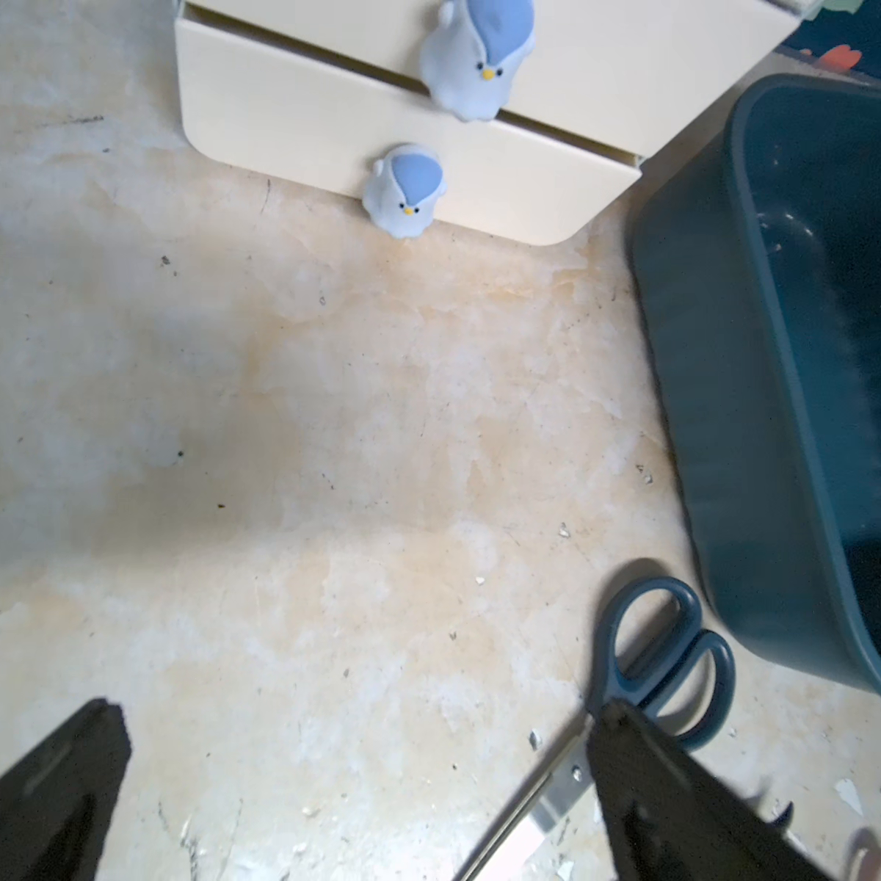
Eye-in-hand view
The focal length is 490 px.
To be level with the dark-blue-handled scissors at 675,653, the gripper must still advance 3.3 inches.
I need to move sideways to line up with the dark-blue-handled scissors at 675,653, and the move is 5.1 inches to the right.
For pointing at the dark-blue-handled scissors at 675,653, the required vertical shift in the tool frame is down.
